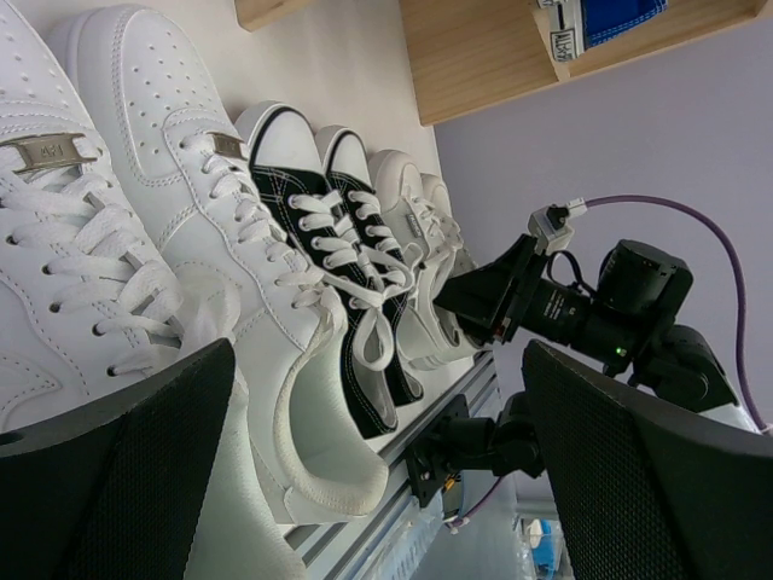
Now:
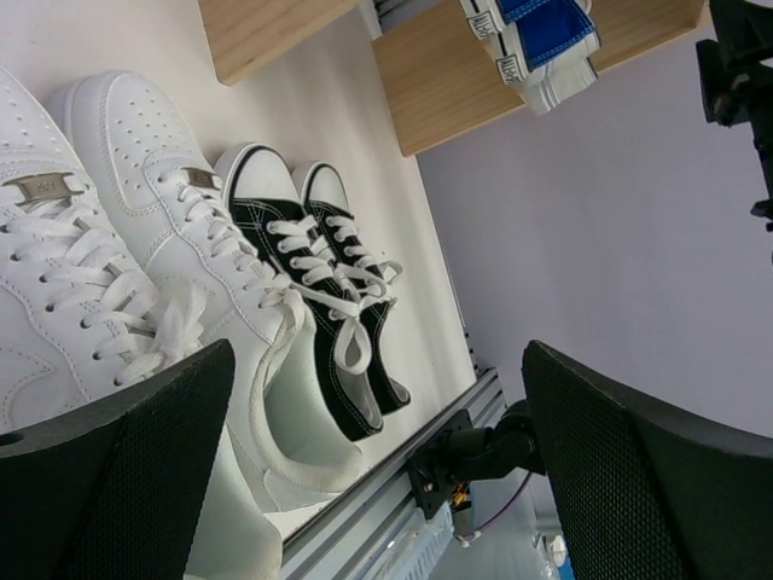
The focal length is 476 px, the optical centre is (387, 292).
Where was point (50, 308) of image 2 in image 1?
[55, 308]
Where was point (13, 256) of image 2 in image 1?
[10, 239]
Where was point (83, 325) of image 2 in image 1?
[96, 332]
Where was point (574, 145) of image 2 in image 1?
[600, 130]
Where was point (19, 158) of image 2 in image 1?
[18, 112]
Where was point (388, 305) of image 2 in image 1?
[407, 293]
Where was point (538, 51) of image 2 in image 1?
[599, 27]
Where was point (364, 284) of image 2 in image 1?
[385, 269]
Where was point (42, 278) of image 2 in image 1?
[46, 269]
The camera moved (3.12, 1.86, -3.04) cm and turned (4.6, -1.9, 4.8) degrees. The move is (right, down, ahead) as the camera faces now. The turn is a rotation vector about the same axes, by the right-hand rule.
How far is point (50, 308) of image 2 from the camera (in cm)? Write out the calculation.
Same point in image 1: (55, 308)
Lens distortion: small
With the camera's turn undone = (55, 308) rotated by (-4.6, 1.9, -4.8) degrees = (79, 372)
Parallax in y = 372 − 308 = 64 px
Pixels from centre = 372 − 292 = 80 px
Depth = (focal length × move down − pixels from centre × move ahead) / parallax = (476 × 1.86 − 80 × (-3.04)) / 64 = (885.36 − (-243.2)) / 64 = 1128.56 / 64 = 17.6 cm
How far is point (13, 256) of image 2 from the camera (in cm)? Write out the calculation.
Same point in image 1: (10, 239)
Lens distortion: small
With the camera's turn undone = (10, 239) rotated by (-4.6, 1.9, -4.8) degrees = (35, 308)
Parallax in y = 308 − 256 = 52 px
Pixels from centre = 308 − 292 = 16 px
Depth = (focal length × move down − pixels from centre × move ahead) / parallax = (476 × 1.86 − 16 × (-3.04)) / 52 = (885.36 − (-48.64)) / 52 = 934 / 52 = 18.0 cm
